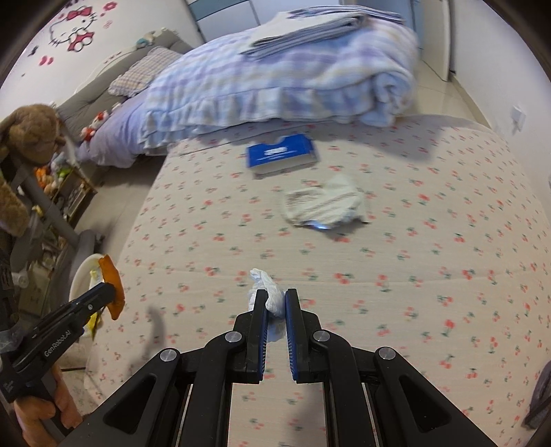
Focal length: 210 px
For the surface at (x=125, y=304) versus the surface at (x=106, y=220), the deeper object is the surface at (x=106, y=220).
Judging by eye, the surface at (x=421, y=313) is 165 mm from the camera.
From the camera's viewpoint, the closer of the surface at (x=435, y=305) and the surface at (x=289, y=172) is the surface at (x=435, y=305).
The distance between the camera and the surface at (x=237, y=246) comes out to 255 mm.
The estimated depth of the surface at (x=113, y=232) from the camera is 870 mm.
